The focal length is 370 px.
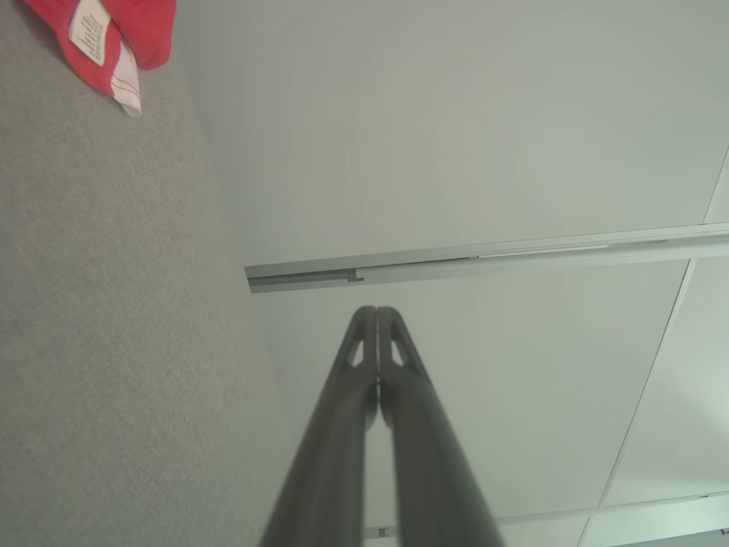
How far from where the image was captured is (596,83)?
484 millimetres

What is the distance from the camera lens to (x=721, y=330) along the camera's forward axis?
69.0cm

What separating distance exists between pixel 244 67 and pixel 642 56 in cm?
54.1

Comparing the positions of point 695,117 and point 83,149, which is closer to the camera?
point 83,149

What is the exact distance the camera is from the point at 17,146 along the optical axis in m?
0.159

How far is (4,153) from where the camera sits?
152mm

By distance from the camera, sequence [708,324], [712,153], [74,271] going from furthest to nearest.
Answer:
[708,324] > [712,153] > [74,271]

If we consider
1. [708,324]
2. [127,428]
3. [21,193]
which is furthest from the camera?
[708,324]

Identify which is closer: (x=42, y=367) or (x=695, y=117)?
(x=42, y=367)

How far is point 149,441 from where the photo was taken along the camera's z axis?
231 mm

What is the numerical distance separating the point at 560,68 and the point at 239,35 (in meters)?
0.434

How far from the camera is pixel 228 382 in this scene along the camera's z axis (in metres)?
0.353

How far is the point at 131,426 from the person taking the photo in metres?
0.216

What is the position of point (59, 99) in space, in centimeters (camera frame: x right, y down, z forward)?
(-15.1, -8.6, 18.2)

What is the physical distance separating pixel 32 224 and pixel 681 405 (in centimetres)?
109.5

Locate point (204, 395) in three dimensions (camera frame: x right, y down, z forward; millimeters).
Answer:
(-127, 96, 301)

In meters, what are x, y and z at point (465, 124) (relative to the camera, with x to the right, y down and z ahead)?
(0.139, -0.207, 0.507)

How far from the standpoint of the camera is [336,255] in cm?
62.4

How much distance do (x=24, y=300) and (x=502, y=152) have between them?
53.5 cm

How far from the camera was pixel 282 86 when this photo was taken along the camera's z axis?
505 millimetres

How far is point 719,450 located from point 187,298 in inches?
48.46

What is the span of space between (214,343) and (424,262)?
383 millimetres
